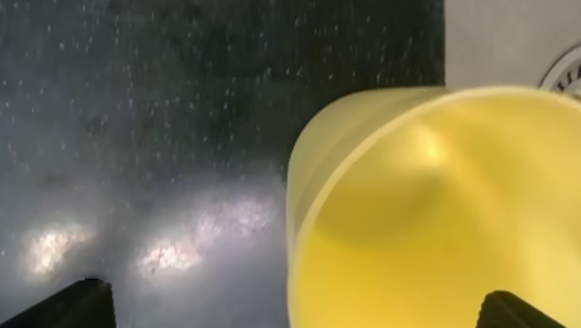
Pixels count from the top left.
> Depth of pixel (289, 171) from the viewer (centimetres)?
Its depth is about 16.7 cm.
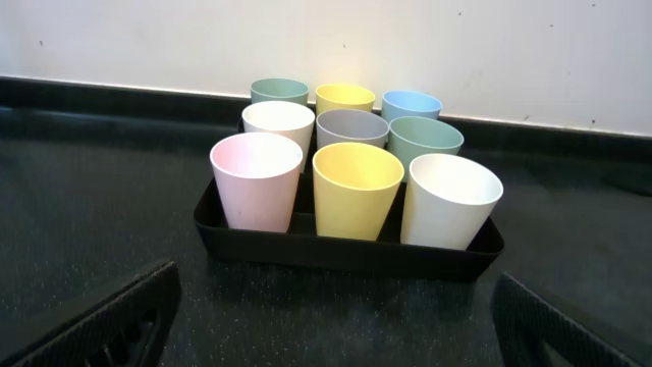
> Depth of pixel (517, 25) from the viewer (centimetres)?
Its depth is about 42.3 cm.
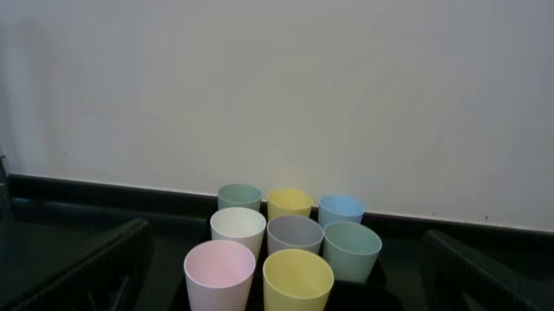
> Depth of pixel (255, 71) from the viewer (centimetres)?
Its depth is about 47.2 cm.
